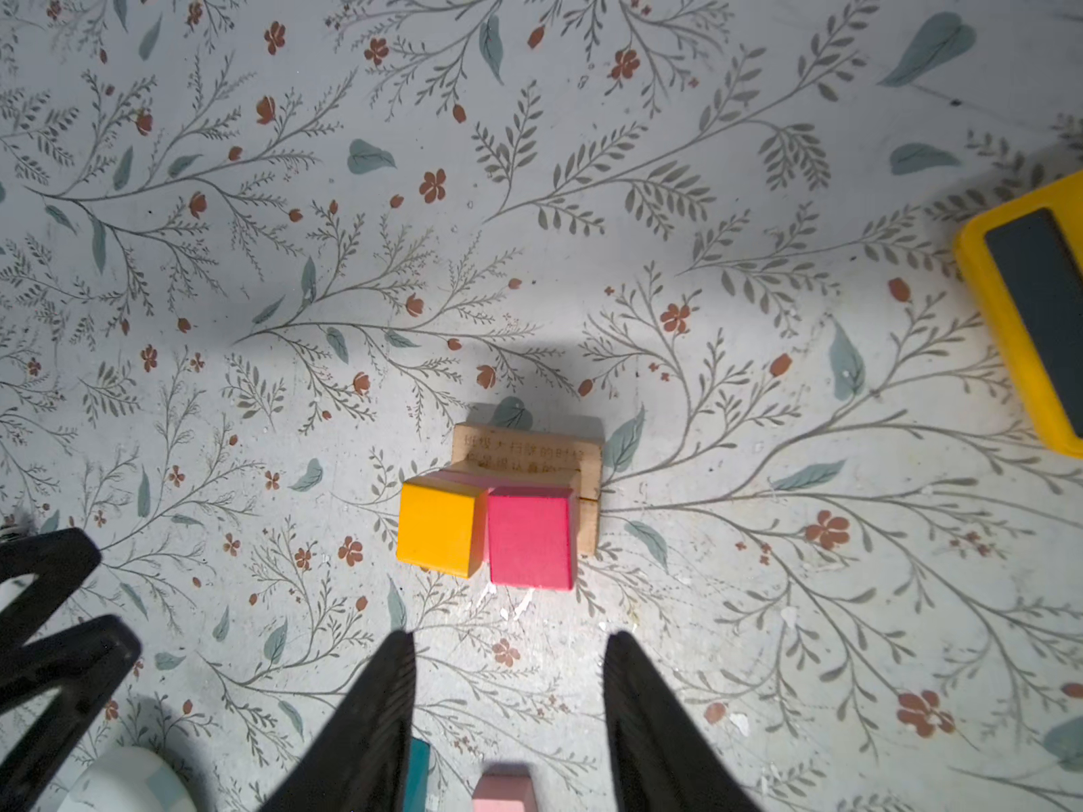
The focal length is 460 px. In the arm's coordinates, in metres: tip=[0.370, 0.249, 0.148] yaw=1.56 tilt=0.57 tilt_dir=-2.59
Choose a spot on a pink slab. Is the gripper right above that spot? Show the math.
Pink slab: pixel (531, 514)
Where the gripper would land: (567, 556)
Offset right in the picture ≈ -0.012 m
Offset up in the picture ≈ 0.013 m
Picture right, in the arm's axes = (cos(yaw), sin(yaw)) = (cos(1.56), sin(1.56)) = (0.011, 1.000)
Picture up, in the arm's axes = (-sin(yaw), cos(yaw)) = (-1.000, 0.011)
Move = offset right × picture right + offset up × picture up = -0.012 × (0.011, 1.000) + 0.013 × (-1.000, 0.011) = (-0.013, -0.012) m
Goal = tip + move = (0.370, 0.249) + (-0.013, -0.012) = (0.357, 0.237) m
Length of the move = √((-0.013)² + (-0.012)²) = 0.018 m
Lined up (within 0.02 m)? 0.018 < 0.02, so yes
